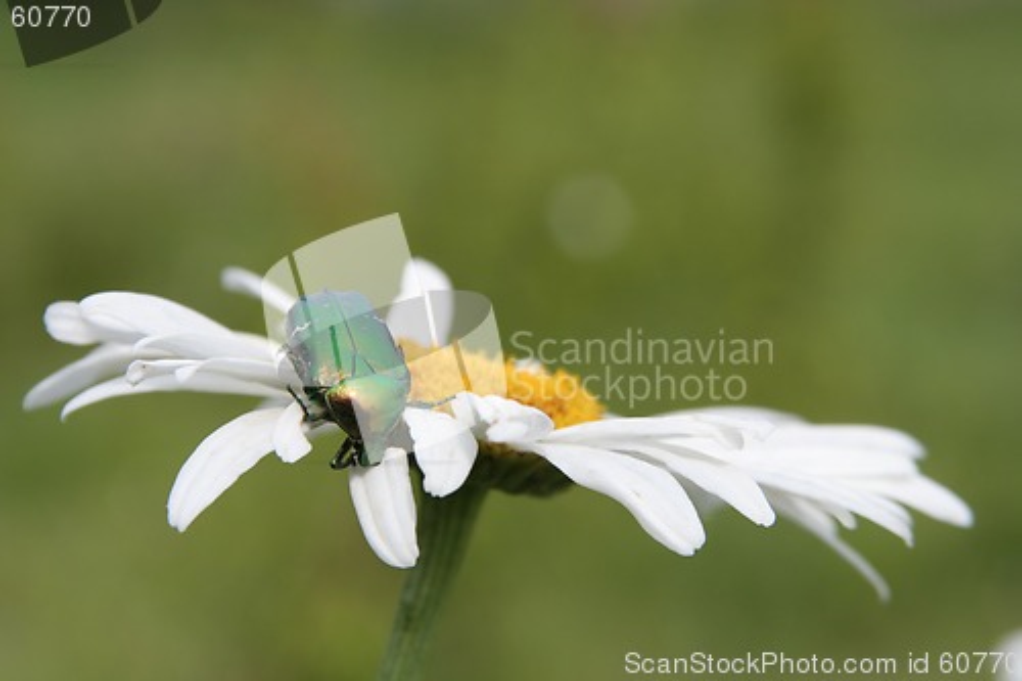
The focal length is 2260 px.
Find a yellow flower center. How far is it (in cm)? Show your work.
Pixel: (499, 381)
Edge pixels: (407, 362), (601, 405)
Apparent size = sqrt((601 - 407)**2 + (405 - 362)**2) = 199 px
True size ~ 1.8 cm
Distance from the camera = focal length * true size / apparent size = 2260 * 1.8 / 199 = 20.4 cm
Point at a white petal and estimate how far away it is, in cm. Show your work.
Pixel: (168, 387)
Edge pixels: (64, 405), (287, 393)
Apparent size = sqrt((287 - 64)**2 + (405 - 393)**2) = 223 px
True size ~ 1.8 cm
Distance from the camera = focal length * true size / apparent size = 2260 * 1.8 / 223 = 18.2 cm
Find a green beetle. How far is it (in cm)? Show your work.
Pixel: (348, 371)
Edge pixels: (321, 291), (379, 461)
Apparent size = sqrt((379 - 321)**2 + (461 - 291)**2) = 180 px
True size ~ 1.4 cm
Distance from the camera = focal length * true size / apparent size = 2260 * 1.4 / 180 = 17.6 cm
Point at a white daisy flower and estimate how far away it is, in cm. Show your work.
Pixel: (491, 432)
Edge pixels: (41, 383), (965, 514)
Apparent size = sqrt((965 - 41)**2 + (514 - 383)**2) = 933 px
True size ~ 7.4 cm
Distance from the camera = focal length * true size / apparent size = 2260 * 7.4 / 933 = 17.9 cm
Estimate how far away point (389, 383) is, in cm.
17.3
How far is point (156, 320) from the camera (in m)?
0.18
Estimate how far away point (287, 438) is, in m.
0.17
